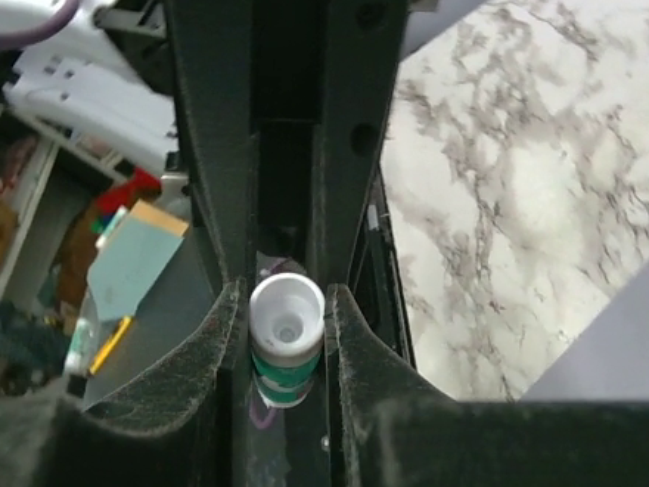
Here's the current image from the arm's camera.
[request] camera to the point at 545,256 distance pls
[reply] 43.4 cm
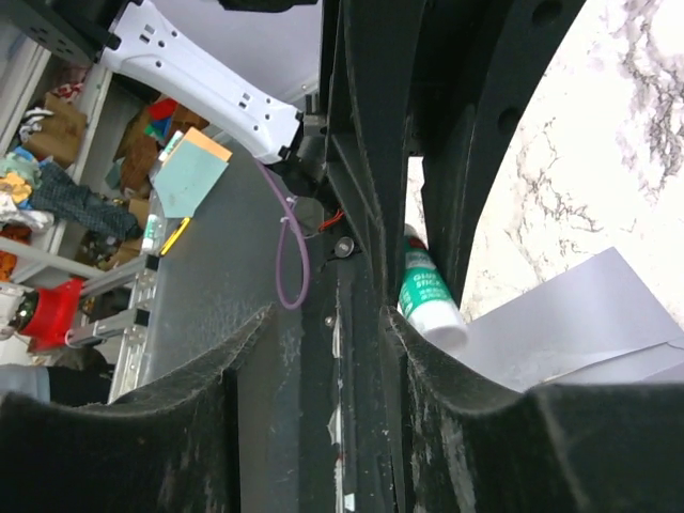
[request] camera to the point at 186,457 distance pls
[reply] 6.7 cm
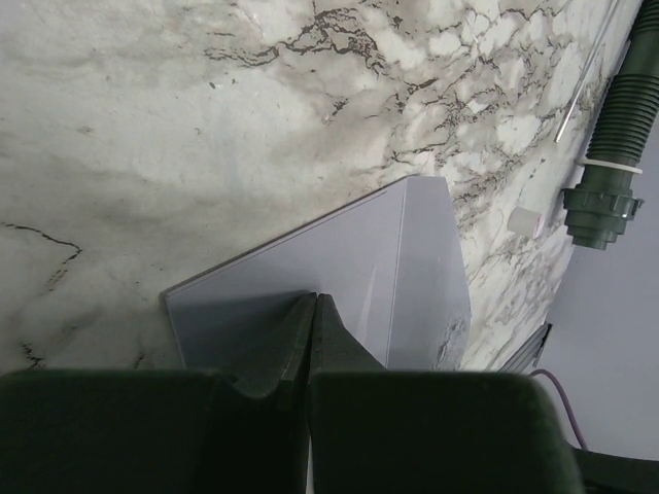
[request] camera to the point at 173,61 distance pls
[reply] 8.5 cm
